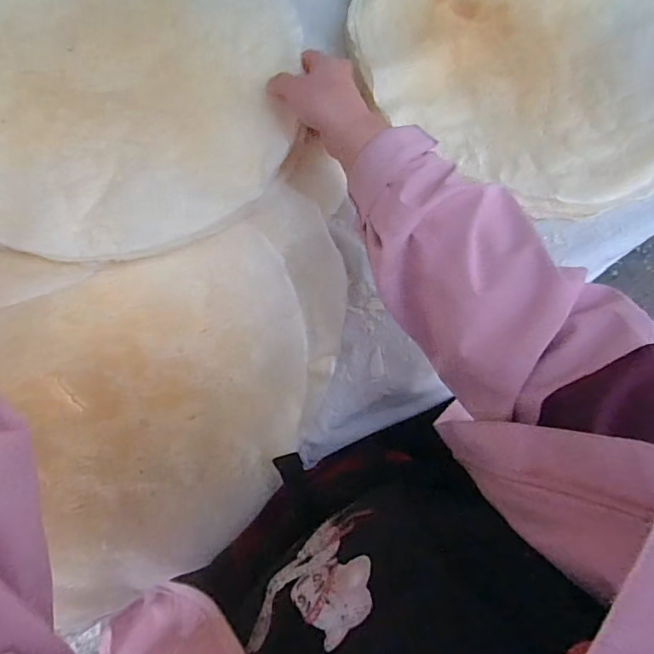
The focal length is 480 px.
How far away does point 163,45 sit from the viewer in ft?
1.400

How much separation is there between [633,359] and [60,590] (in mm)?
421

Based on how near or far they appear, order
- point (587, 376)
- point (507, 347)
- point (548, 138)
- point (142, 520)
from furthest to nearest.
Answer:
1. point (548, 138)
2. point (142, 520)
3. point (507, 347)
4. point (587, 376)

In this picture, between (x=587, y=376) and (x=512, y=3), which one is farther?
(x=512, y=3)

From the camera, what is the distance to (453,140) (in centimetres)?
45.2

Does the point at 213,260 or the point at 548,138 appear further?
the point at 548,138

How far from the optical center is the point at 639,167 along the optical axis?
0.446 meters

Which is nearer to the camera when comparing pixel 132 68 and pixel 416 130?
pixel 416 130

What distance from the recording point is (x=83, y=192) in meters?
0.371

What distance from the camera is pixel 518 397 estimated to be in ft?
0.904

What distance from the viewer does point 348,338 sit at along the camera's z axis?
1.504 feet

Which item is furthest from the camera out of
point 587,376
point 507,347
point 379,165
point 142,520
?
point 142,520

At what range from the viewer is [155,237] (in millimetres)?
370

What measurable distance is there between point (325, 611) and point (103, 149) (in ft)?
1.211

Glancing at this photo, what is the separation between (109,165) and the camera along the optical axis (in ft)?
1.257

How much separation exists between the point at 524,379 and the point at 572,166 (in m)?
0.277

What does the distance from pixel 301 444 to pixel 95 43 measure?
0.419 metres

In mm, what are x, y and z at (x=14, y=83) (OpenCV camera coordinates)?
(-269, -209, 382)

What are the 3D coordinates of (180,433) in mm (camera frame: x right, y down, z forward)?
(-123, 86, 412)

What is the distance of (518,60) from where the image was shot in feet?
1.526

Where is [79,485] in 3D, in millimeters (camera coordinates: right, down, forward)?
(-191, 120, 381)

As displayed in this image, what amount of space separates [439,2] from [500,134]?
15.6 cm

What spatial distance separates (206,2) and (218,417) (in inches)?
15.82
